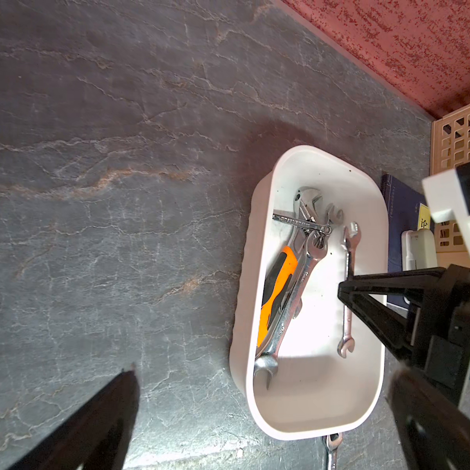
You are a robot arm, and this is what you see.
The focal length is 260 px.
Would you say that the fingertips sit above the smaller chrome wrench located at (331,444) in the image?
Yes.
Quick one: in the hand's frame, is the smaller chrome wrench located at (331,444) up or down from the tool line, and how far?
10.3 inches down.
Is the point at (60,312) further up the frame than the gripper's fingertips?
Yes.
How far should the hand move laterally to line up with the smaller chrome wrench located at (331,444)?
3.1 inches right.
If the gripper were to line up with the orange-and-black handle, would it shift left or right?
Right.
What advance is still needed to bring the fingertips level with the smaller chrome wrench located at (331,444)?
4.3 inches.
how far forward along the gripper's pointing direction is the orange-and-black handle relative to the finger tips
7.4 inches.
